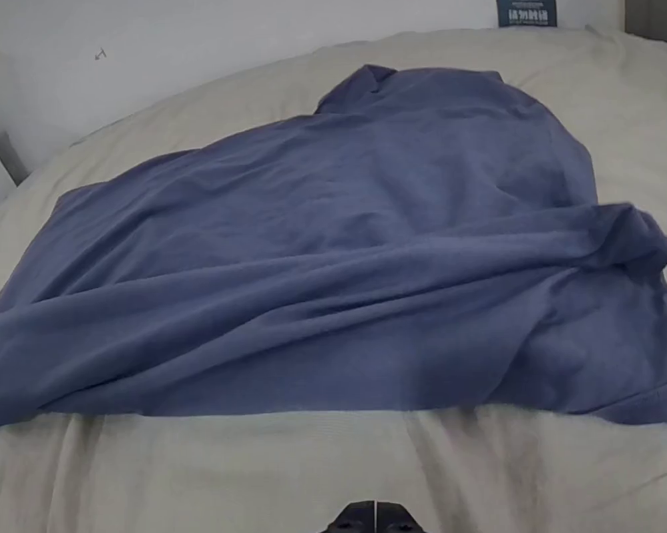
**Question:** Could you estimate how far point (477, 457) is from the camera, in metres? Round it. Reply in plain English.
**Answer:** Point (477, 457) is at a depth of 0.12 metres.

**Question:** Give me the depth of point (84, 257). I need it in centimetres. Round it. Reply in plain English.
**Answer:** The camera sees point (84, 257) at a depth of 32 centimetres.

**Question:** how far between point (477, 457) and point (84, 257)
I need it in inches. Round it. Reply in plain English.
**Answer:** Point (477, 457) and point (84, 257) are 14 inches apart.

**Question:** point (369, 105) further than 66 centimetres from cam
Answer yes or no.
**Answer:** No.

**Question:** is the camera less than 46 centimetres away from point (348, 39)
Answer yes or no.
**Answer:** No.

